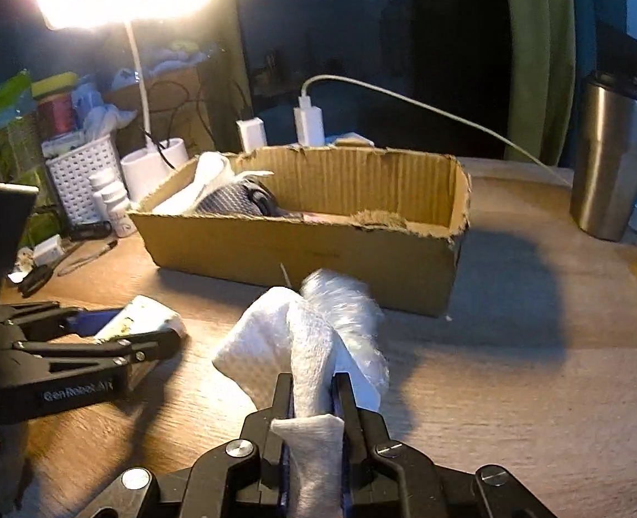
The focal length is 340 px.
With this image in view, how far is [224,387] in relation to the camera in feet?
0.616

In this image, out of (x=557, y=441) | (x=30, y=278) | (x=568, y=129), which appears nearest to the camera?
(x=557, y=441)

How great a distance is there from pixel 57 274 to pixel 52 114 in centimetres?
21.7

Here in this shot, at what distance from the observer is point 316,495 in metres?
0.073

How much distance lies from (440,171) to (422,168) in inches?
0.62

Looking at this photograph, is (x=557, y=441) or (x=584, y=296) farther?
(x=584, y=296)

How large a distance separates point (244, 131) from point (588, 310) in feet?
1.280

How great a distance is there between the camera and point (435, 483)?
0.059 meters

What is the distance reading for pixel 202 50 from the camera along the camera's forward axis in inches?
18.40

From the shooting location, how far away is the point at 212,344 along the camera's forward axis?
0.711 ft

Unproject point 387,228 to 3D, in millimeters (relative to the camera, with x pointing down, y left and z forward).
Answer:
(-16, -37, 179)

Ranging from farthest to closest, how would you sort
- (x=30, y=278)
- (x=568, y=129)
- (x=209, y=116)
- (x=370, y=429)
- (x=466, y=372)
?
(x=568, y=129) → (x=209, y=116) → (x=30, y=278) → (x=466, y=372) → (x=370, y=429)

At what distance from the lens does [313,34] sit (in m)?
0.640

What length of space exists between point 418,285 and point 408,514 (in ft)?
0.520

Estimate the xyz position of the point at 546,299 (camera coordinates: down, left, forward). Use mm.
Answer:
(25, -169, 211)

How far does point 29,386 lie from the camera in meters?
0.095

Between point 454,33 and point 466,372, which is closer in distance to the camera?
point 466,372

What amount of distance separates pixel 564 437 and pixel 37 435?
1.092 ft

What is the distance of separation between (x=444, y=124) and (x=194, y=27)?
622mm

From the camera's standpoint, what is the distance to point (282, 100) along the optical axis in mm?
647

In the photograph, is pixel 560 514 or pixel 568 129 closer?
pixel 560 514

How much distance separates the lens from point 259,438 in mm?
82

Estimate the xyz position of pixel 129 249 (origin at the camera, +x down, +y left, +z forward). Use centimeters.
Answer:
(-1.4, 20.8, 33.8)
